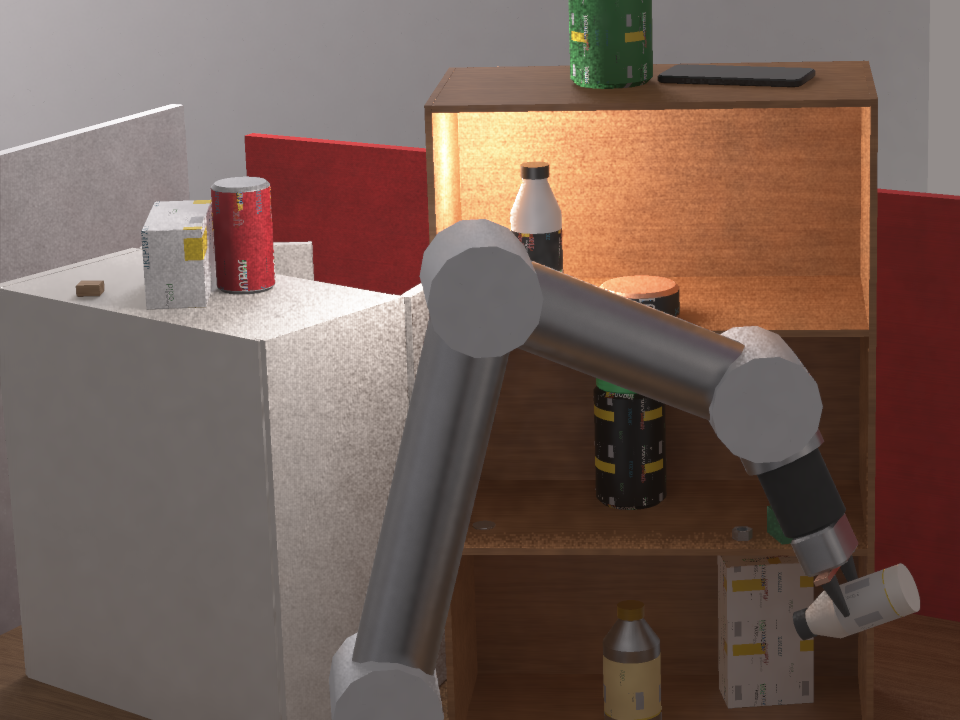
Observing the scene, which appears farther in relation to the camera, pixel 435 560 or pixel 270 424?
pixel 270 424

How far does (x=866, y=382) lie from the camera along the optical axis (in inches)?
109.35

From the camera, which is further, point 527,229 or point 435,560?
point 527,229

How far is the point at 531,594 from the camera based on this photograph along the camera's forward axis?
3.072m

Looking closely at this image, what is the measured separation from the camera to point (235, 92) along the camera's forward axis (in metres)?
6.045

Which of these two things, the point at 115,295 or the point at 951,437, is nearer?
the point at 115,295

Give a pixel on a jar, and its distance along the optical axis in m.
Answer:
(629, 448), 2.896 m

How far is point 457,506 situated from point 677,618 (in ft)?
1.995

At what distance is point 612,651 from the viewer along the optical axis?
290.6 cm

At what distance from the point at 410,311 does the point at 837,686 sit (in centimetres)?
65.5

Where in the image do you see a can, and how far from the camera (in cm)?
[243, 235], 293.5 cm

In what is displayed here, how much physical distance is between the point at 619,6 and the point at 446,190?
0.895 feet

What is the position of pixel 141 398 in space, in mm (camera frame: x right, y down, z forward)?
(-371, 42, 2907)

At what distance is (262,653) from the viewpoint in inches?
113.19

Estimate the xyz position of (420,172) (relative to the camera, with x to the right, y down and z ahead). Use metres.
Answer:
(-0.078, -0.247, 3.486)

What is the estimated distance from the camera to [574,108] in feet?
8.788

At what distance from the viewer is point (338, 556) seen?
2.905 m

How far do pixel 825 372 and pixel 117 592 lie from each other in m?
0.838

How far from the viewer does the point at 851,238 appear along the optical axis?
2.919 m
